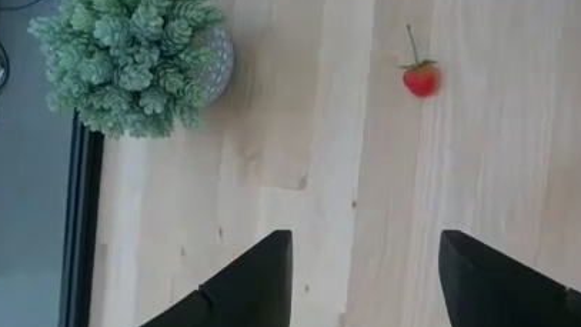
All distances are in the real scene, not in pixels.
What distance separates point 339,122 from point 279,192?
8.3cm

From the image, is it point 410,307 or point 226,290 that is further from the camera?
point 410,307

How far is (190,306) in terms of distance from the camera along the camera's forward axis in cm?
7.0

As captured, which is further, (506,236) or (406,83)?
(406,83)

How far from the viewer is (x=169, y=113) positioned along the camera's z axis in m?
0.38

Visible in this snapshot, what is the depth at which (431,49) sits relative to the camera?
0.35 metres

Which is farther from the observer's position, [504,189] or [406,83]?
[406,83]

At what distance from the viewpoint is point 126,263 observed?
19.79 inches

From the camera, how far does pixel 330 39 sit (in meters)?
0.40

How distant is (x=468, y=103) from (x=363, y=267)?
0.15 metres

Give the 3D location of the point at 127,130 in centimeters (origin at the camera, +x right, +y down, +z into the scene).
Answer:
(-12.4, -2.5, 36.7)

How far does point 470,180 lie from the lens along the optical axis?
0.33 metres

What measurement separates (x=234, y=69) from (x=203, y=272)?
0.644ft

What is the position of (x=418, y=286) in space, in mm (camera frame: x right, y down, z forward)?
(100, 95, 350)

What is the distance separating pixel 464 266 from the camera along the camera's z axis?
86 mm

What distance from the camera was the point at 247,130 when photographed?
0.43 m

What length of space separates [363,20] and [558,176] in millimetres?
194

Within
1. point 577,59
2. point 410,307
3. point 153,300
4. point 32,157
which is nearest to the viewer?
point 577,59

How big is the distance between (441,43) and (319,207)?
0.17m

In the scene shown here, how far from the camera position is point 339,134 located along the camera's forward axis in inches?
15.28

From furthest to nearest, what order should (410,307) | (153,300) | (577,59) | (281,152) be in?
1. (153,300)
2. (281,152)
3. (410,307)
4. (577,59)

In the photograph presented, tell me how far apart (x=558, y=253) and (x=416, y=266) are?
0.334 feet

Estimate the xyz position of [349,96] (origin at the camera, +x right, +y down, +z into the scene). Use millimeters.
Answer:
(49, -56, 385)
